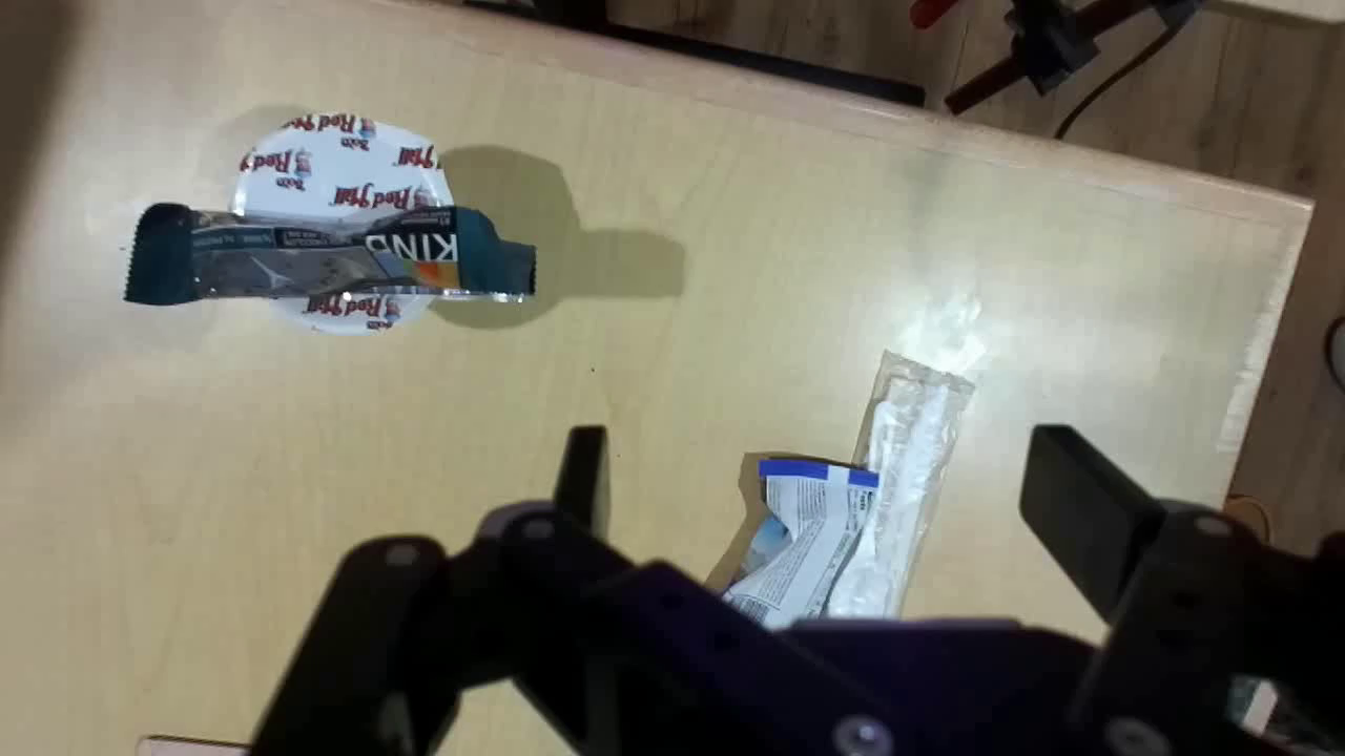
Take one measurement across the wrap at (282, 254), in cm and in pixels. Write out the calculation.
Actual size: about 16.2 cm
Edge pixels: (131, 254), (534, 254)
Size in pixels = 534 - 131 = 403 px
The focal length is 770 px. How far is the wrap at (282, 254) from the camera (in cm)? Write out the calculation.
Depth = focal length * actual size / size in pixels = 770 * 16.2 / 403 = 31.0 cm
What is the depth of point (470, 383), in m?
0.437
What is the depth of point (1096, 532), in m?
0.134
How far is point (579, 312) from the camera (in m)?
0.435
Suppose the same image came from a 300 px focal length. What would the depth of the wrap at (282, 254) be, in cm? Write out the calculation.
Depth = focal length * actual size / size in pixels = 300 * 16.2 / 403 = 12.1 cm
